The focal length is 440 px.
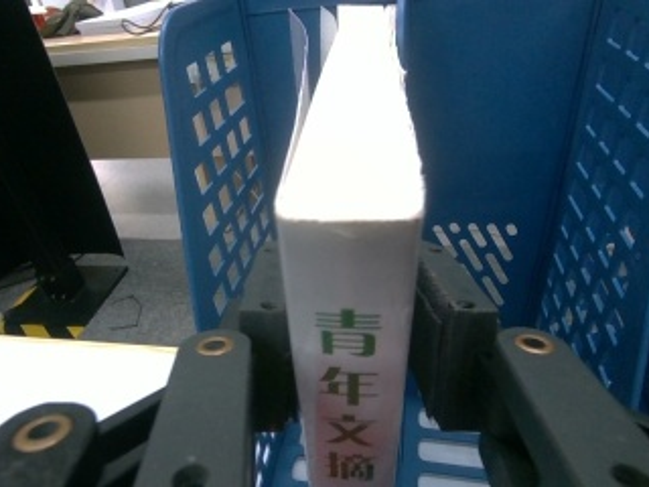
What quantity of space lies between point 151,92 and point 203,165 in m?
1.439

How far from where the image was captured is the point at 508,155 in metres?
0.238

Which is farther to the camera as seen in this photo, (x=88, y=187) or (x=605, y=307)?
(x=88, y=187)

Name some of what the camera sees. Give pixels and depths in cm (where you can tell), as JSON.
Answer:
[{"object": "thick white book", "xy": [351, 203]}, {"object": "blue file rack", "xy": [629, 153], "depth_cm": 16.6}]

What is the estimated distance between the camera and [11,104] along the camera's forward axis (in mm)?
1154

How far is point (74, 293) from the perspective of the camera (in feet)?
4.856

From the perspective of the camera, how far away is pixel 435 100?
0.227m

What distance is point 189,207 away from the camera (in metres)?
0.179

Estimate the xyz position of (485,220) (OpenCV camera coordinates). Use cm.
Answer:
(9.5, -1.4, 26.4)

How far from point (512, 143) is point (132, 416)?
0.226 metres

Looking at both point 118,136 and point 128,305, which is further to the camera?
point 118,136

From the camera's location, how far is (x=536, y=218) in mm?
257

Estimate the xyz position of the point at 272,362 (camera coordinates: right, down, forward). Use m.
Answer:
(-0.009, 0.021, 0.078)

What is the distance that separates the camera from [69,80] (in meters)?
1.451

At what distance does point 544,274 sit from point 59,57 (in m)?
1.638

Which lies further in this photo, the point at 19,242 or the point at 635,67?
the point at 19,242

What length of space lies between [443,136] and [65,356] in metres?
0.386

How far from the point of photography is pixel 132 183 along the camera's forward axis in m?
2.126
